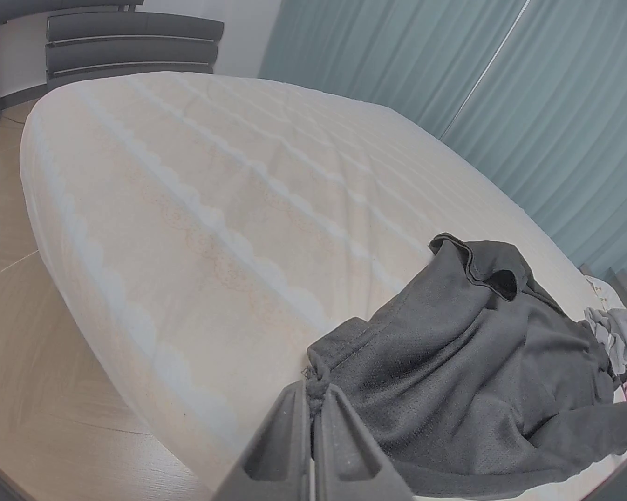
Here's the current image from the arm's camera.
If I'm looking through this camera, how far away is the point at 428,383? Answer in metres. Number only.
0.121
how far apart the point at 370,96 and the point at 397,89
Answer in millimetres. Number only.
194
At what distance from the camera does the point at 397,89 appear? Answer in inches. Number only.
54.4
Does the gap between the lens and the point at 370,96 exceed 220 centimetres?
No.
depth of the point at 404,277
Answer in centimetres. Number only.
19.4
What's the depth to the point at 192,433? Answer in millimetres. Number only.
83
